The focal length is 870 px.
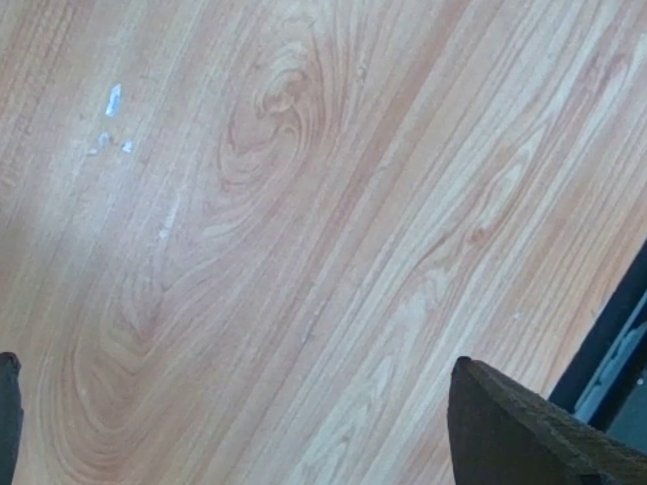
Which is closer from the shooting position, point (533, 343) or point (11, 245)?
point (11, 245)

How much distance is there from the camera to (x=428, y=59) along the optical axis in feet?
0.90

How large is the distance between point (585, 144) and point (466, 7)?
0.07 m

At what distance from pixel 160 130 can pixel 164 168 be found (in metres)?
0.01

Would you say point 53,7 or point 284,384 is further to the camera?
point 284,384

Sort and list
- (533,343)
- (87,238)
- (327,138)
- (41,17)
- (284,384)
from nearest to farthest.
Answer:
(41,17)
(87,238)
(327,138)
(284,384)
(533,343)

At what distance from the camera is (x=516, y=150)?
0.991 feet

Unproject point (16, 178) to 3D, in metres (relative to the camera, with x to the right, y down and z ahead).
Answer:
(-0.085, -0.018, 0.232)

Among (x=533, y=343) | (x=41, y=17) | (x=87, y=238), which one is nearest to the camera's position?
(x=41, y=17)

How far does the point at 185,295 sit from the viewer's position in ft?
0.88

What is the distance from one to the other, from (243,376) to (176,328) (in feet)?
0.10

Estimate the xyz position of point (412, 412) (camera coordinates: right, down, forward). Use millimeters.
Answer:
(32, 64, 327)

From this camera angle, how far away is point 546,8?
0.29m

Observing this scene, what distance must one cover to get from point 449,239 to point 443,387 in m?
0.06

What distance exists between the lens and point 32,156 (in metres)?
0.23

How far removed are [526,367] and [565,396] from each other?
0.097 ft

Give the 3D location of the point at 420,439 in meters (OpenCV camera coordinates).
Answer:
(0.036, 0.076, 0.334)

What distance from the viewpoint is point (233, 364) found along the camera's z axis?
285 mm

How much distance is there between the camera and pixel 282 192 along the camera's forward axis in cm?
27.0

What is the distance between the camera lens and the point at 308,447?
31.2cm

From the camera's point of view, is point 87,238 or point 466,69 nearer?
point 87,238

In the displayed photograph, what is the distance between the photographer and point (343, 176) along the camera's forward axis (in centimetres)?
27.7

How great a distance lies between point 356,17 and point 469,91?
4.9cm
